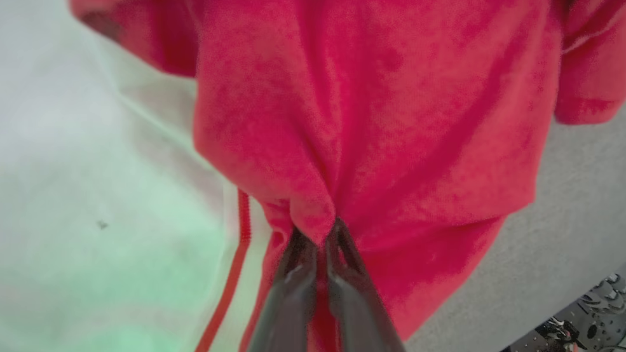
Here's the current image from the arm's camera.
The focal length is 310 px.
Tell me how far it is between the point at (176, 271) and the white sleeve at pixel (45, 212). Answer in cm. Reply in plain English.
Best guess: 4.3 cm.

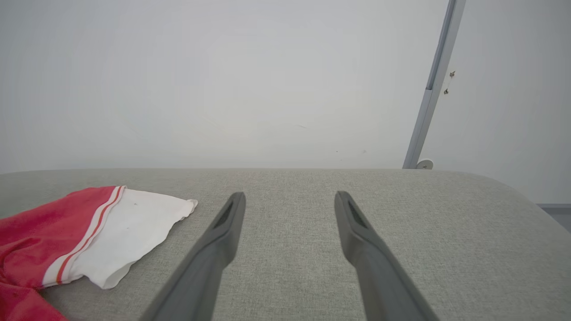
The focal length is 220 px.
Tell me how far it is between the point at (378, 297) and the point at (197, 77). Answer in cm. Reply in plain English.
Best guess: 49.7 cm.

